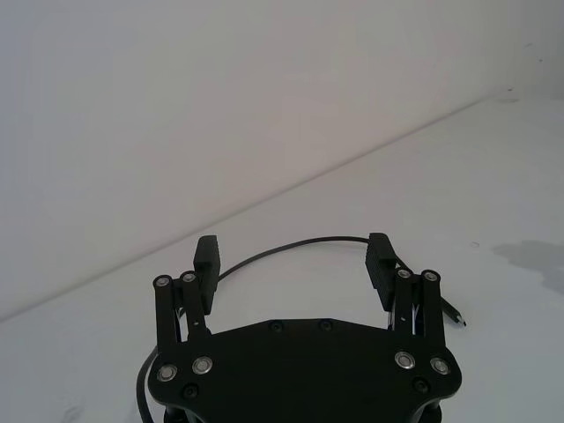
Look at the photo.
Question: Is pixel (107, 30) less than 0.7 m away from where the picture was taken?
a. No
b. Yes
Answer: b

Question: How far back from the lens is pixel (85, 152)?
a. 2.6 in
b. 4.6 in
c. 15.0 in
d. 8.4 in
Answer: c

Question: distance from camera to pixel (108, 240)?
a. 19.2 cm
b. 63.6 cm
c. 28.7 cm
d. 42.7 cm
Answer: d

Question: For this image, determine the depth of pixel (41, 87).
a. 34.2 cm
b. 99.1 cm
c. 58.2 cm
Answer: a

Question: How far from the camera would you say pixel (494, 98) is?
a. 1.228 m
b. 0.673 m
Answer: b

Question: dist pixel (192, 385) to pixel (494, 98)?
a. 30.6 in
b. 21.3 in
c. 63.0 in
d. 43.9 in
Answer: a

